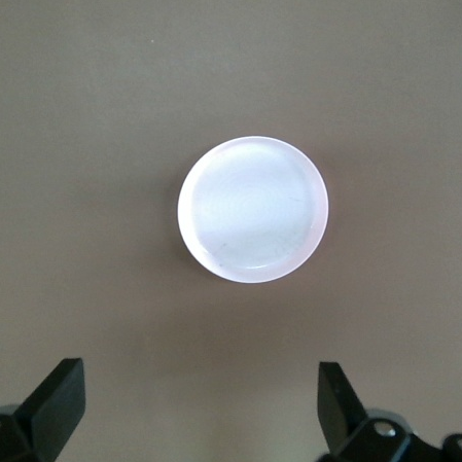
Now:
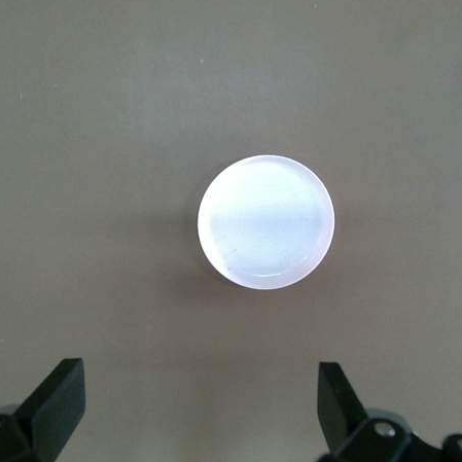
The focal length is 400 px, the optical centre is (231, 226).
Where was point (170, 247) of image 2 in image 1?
[154, 252]
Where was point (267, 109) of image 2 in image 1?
[235, 85]
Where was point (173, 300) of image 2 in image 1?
[167, 307]
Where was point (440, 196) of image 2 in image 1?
[440, 151]
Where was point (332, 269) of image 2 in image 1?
[332, 248]
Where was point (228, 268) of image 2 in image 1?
[220, 264]
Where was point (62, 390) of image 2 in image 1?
on the gripper
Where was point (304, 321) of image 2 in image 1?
[309, 307]
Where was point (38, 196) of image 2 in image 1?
[1, 219]
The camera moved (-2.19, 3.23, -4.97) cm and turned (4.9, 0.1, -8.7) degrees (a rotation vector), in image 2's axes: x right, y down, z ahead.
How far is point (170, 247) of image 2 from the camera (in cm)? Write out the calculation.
In image 1: (154, 252)
Lens distortion: small
With the camera's turn undone = (154, 252) rotated by (-4.9, -0.1, 8.7) degrees = (147, 274)
Parallax in y = 274 − 247 = 27 px
Pixels from centre = 274 − 226 = 48 px
Depth = (focal length × move down − pixels from centre × move ahead) / parallax = (400 × 3.23 − 48 × (-4.97)) / 27 = (1292 − (-238.56)) / 27 = 1530.56 / 27 = 56.7 cm
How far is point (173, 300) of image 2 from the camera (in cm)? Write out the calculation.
In image 1: (167, 307)
Lens distortion: small
With the camera's turn undone = (167, 307) rotated by (-4.9, -0.1, 8.7) degrees = (151, 332)
Parallax in y = 332 − 300 = 32 px
Pixels from centre = 332 − 226 = 106 px
Depth = (focal length × move down − pixels from centre × move ahead) / parallax = (400 × 3.23 − 106 × (-4.97)) / 32 = (1292 − (-526.82)) / 32 = 1818.82 / 32 = 56.8 cm
